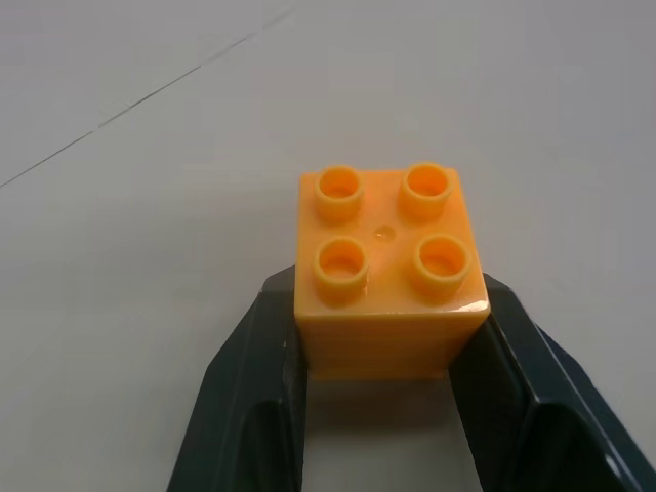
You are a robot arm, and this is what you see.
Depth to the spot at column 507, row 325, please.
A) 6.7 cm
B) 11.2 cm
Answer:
A
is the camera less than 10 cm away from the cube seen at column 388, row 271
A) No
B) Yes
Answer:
B
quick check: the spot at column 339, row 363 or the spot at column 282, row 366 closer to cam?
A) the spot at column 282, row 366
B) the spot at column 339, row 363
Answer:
A
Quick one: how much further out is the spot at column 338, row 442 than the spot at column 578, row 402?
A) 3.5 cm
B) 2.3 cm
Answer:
B
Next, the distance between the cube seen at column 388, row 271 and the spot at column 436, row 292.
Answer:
0.9 cm
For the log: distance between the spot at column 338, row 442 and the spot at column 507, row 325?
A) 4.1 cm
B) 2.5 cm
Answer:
A
